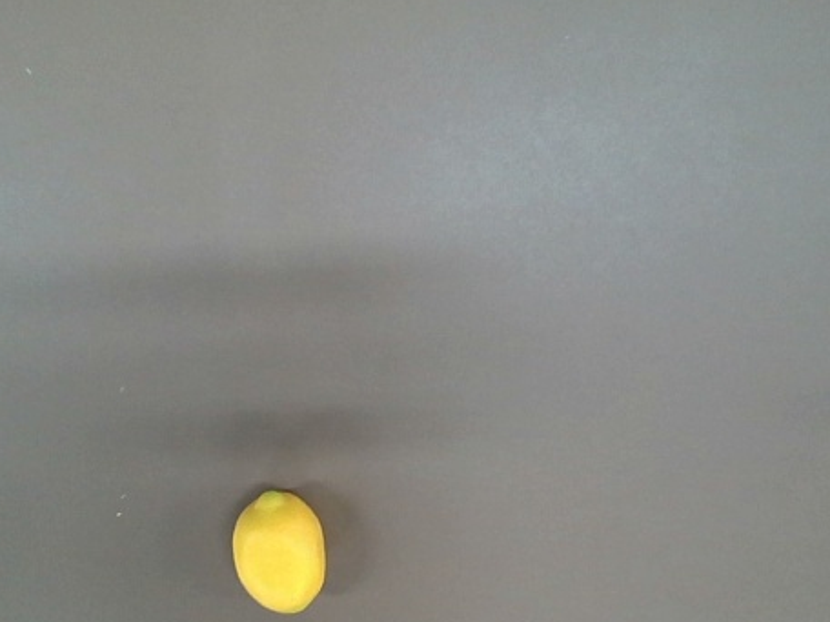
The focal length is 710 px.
Prompt: For a two-finger grasp, how wide is the lemon located at (279, 550)?
Response: 6.5 centimeters

Prompt: If I'm looking through this camera, how far away is the lemon located at (279, 550)?
Response: Looks like 48.1 centimeters.

